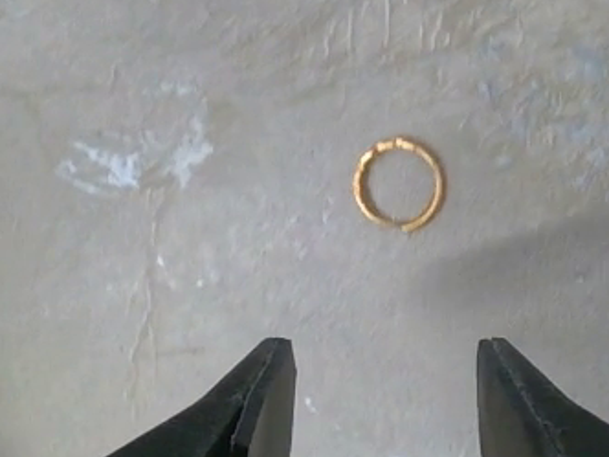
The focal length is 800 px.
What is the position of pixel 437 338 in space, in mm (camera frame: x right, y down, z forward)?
(32, 26, 187)

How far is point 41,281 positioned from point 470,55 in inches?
5.12

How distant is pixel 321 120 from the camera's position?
0.191 meters

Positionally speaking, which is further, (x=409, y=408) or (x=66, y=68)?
(x=66, y=68)

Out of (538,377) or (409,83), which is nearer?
(538,377)

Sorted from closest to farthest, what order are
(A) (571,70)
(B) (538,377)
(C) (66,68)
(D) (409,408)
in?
1. (B) (538,377)
2. (A) (571,70)
3. (D) (409,408)
4. (C) (66,68)

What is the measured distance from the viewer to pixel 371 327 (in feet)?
0.633

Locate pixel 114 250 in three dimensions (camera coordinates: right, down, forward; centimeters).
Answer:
(-4.9, 0.6, 21.6)

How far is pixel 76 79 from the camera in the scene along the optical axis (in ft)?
0.702

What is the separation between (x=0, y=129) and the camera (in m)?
0.224

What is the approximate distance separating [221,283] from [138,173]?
35 millimetres

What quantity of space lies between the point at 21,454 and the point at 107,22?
4.87 inches

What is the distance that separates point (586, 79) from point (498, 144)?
0.077 ft

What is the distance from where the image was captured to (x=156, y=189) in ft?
0.687

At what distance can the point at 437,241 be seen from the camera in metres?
0.185

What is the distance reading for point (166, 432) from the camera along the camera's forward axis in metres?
0.099

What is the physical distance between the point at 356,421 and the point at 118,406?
68mm

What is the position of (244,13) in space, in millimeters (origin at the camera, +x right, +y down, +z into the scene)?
(-14, -51, 195)

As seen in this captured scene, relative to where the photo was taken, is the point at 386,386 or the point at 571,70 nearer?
the point at 571,70

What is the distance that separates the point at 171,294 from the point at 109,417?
0.041 metres

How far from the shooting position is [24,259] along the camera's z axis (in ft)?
0.744

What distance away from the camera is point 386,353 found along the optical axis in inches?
7.58

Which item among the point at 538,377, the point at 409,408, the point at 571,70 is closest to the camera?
the point at 538,377
